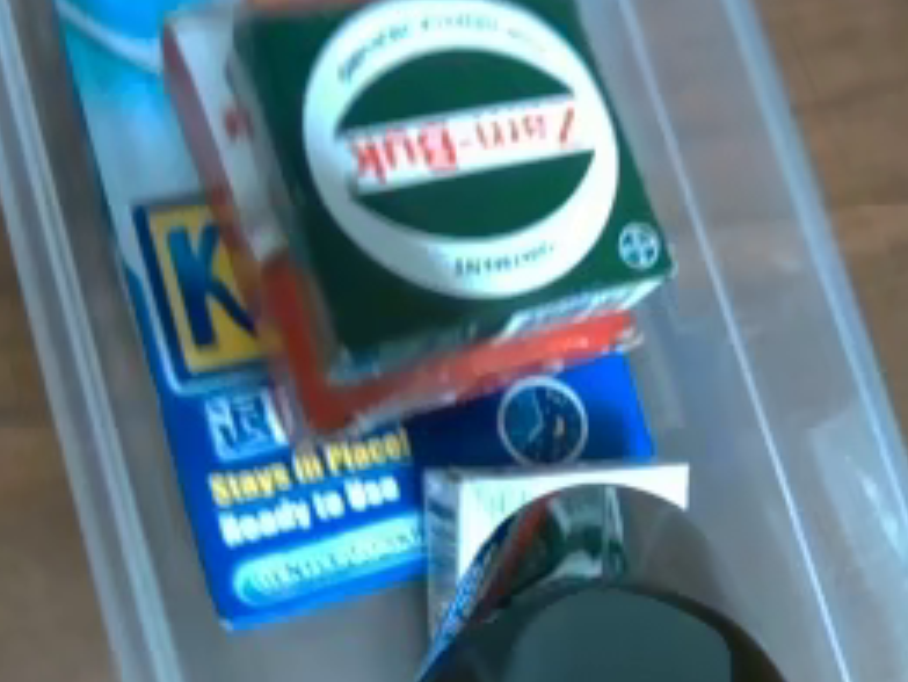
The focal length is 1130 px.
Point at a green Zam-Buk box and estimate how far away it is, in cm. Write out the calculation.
Location: (471, 227)
Edge pixels: (287, 206), (611, 109)
Span in pixels = sqrt((611 - 287)**2 + (206 - 109)**2) = 338 px
True span ~ 6.0 cm
Depth = focal length * true span / span in pixels = 1130 * 6.0 / 338 = 20.1 cm
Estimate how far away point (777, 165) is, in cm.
32.7
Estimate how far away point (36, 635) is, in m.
0.239
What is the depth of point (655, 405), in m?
0.298
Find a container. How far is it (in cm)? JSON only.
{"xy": [756, 367], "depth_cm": 31.1}
